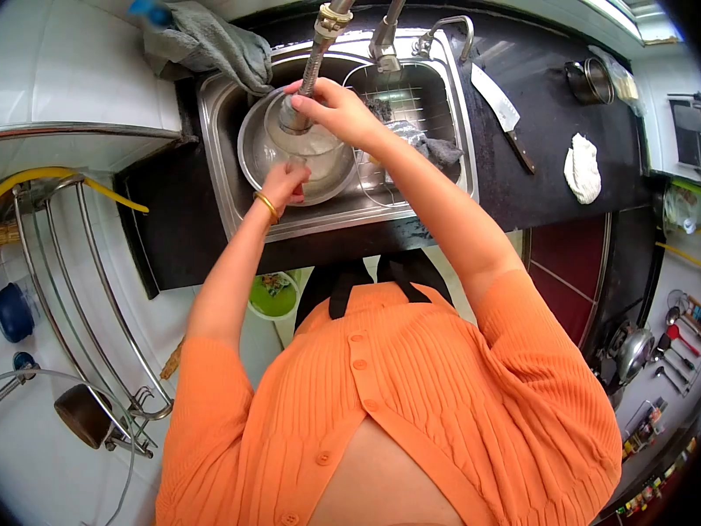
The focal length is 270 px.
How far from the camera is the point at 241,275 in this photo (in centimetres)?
36.1

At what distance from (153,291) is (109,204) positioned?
0.257 metres

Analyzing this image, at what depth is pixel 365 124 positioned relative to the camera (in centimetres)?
28.5

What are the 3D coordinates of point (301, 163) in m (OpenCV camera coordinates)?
(-0.082, -0.170, 0.435)

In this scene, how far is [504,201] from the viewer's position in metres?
0.551

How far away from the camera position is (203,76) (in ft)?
1.385

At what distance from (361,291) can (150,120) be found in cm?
51.0

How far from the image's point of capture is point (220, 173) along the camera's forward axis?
51.4cm

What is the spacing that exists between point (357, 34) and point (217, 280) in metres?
0.550

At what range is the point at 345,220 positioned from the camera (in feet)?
1.836

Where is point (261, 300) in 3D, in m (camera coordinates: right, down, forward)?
(-0.409, 0.177, 1.192)

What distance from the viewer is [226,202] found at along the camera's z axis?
0.534 meters

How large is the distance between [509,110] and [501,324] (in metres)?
0.527

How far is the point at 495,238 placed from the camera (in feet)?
0.917

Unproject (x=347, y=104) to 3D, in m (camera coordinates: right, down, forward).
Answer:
(-0.001, -0.191, 0.286)

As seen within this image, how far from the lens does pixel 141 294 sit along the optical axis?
532 mm
